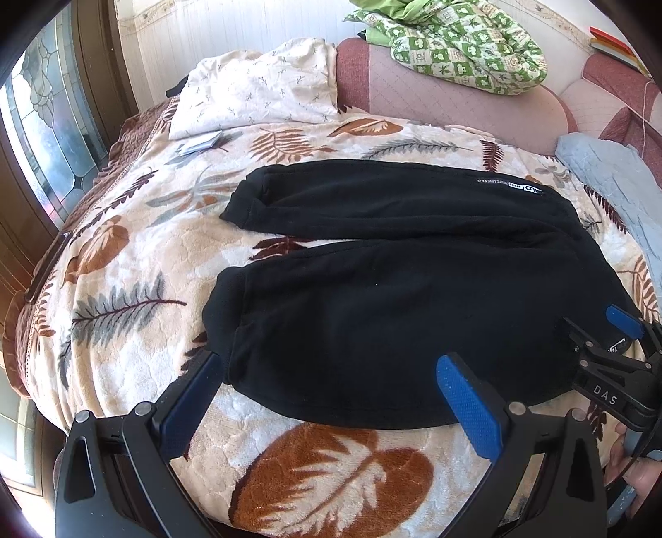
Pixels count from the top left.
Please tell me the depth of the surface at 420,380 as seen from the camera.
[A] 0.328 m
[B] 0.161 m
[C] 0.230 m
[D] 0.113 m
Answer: B
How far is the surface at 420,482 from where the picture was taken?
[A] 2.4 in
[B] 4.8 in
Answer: B
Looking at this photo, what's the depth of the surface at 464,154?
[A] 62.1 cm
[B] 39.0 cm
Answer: B
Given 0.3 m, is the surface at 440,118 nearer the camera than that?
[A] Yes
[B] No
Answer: B
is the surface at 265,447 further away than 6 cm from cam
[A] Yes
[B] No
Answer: A
